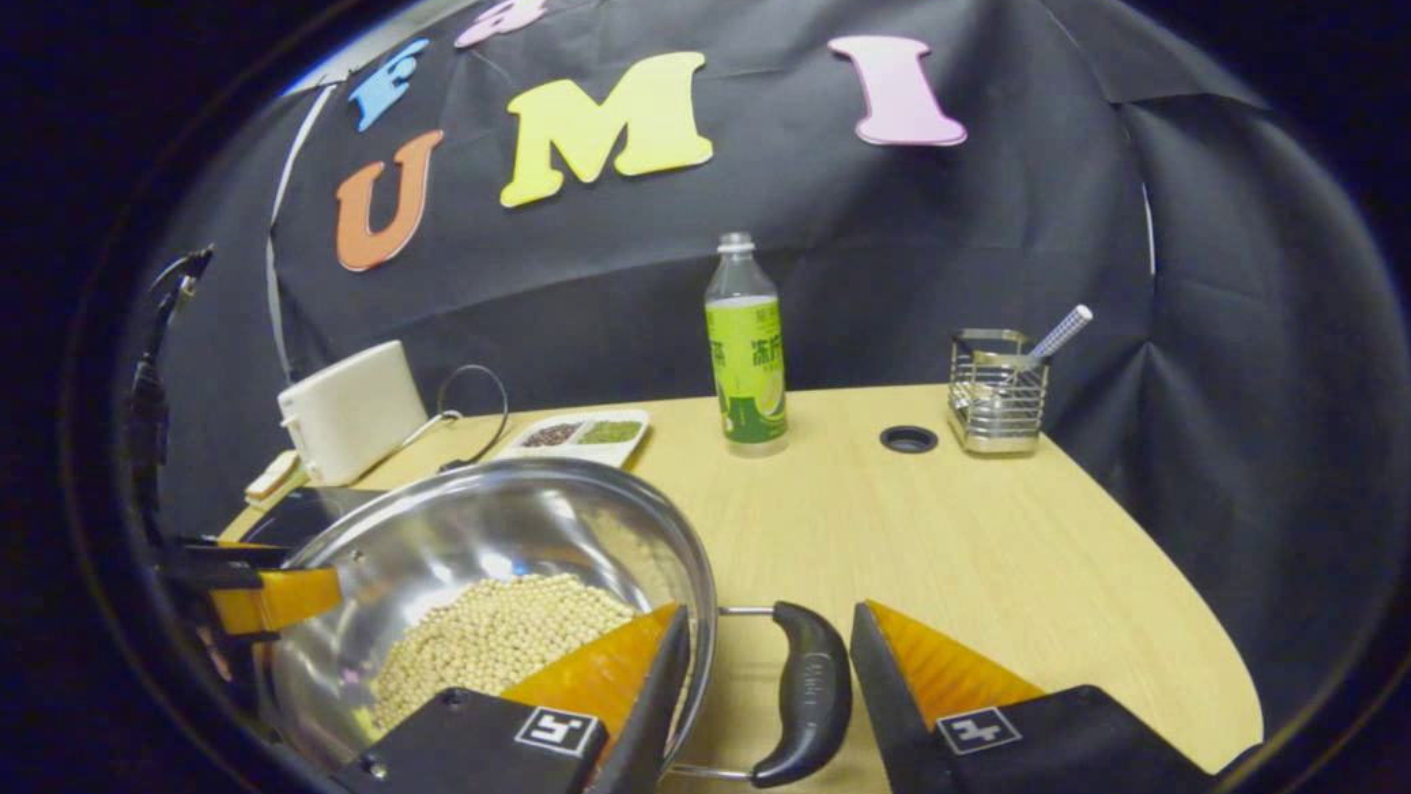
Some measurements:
What would you say the width of the green bottle is in centimetres? Round it. Tell me briefly.
The green bottle: about 6 cm.
From the green bottle near (746, 349), how far is the small divided dish near (572, 441) in centimetres? Round it. Answer in a sentence.
That's roughly 22 cm.
